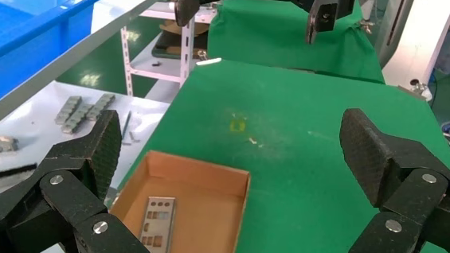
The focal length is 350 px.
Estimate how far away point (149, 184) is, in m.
0.596
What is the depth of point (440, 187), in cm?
10.1
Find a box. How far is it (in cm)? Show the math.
Pixel: (208, 186)
Opposite edges: (169, 247), (189, 158)
Span in the image = sqrt((189 - 169)^2 + (247 - 158)^2) = 91 px
True span: about 14.2 cm
Distance = focal length * true span / span in the image = 350 * 14.2 / 91 = 54.6 cm
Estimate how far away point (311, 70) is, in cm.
144.9
